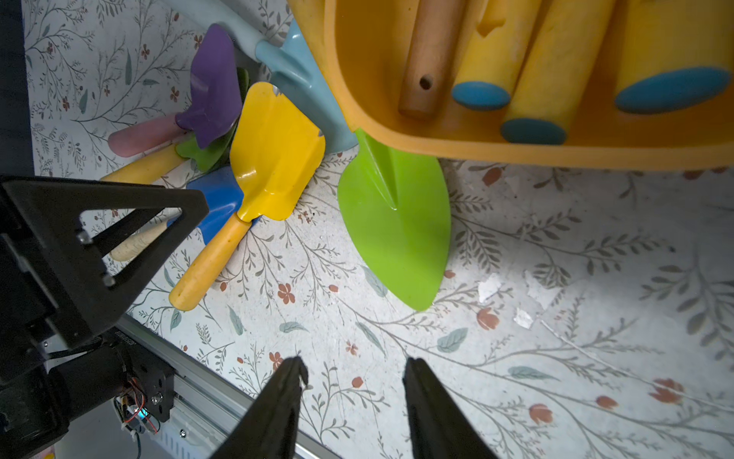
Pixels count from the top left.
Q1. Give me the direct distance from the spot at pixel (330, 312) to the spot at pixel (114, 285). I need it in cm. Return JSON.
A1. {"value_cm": 13.3}

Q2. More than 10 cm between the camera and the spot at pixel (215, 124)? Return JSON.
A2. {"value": true}

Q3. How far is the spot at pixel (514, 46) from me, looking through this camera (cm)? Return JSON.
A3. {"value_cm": 10.6}

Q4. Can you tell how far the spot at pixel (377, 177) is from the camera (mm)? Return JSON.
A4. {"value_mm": 174}

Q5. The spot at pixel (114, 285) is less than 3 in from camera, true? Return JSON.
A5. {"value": false}

